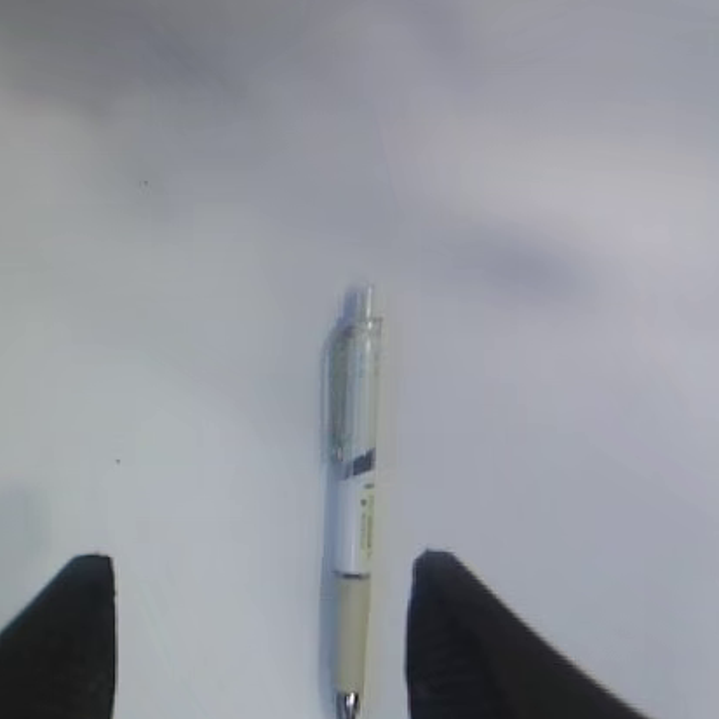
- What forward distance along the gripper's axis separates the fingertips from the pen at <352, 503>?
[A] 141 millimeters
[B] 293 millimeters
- A
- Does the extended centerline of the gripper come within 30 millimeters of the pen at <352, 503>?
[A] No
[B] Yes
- A
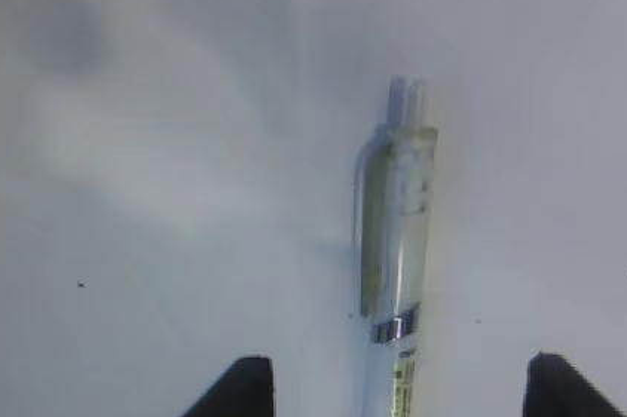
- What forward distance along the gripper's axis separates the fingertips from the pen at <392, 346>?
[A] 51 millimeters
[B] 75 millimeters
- A
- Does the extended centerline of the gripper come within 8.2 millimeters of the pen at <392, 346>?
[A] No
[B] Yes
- A
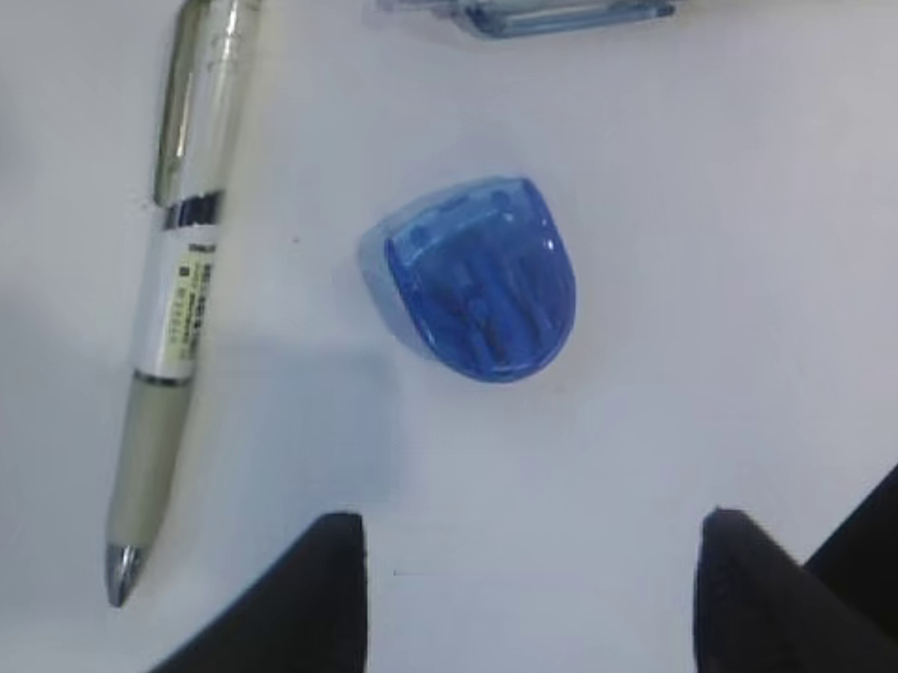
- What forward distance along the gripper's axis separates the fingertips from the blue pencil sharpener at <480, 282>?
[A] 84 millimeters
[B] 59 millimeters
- A
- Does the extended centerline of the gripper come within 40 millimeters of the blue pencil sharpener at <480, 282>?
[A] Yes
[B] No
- A
